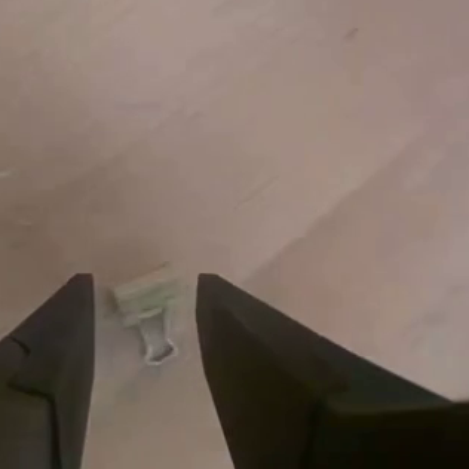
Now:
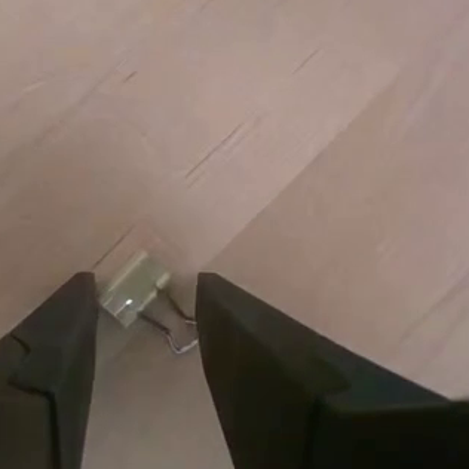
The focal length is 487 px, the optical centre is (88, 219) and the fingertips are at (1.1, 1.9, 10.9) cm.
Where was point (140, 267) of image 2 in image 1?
[164, 284]
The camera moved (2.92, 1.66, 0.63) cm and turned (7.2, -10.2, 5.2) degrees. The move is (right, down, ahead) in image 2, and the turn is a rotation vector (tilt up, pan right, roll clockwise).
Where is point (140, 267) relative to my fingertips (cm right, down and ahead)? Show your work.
Same point in image 1: (164, 284)
Lens distortion: small
With the camera's turn undone = (164, 284) rotated by (-7.2, 10.2, -5.2) degrees = (269, 341)
Shift in x = 269 - 140 = 129 px
Pixels from centre = 269 - 88 = 181 px
Depth = (focal length · move right - pixels from centre · move ahead) / shift = (487 · 2.92 - 181 · 0.63) / 129 = (1422.04 - 114.03) / 129 = 1308.01 / 129 = 10.1 cm
Right of the camera = (x - centre x) · depth / focal length = (140 - 88) · 10.1 / 487 = 1.1 cm
Down from the camera = (y - centre y) · depth / focal length = (267 - 219) · 10.1 / 487 = 1.0 cm
From the fingertips = (right, down, depth) - fingertips = (1.1, 1.0, 10.1) - (1.1, 1.9, 10.9) = (0.0, -0.9, -0.8) cm
If I closed now, would that point be between the fingertips? maybe
